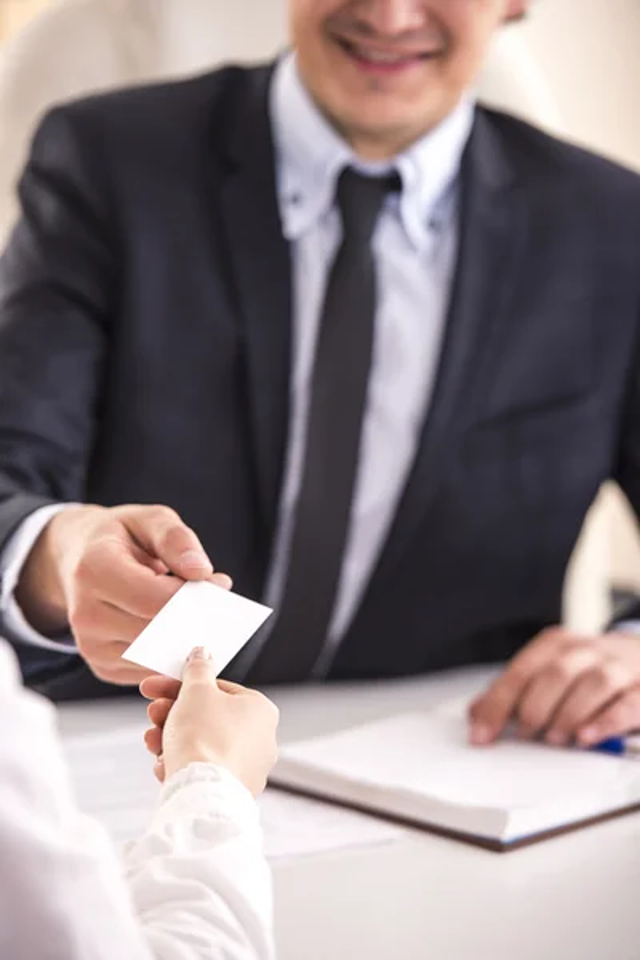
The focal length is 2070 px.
the suit lapel at (466,322) overall length	0.43 m.
Euclidean the suit lapel at (466,322)–the dark gray necktie at (330,442)	0.16 m.
the white paper sheet at (138,794) camera distance	1.36 m.
length of the white business card	0.09 m.
the white business card depth	1.16 m.
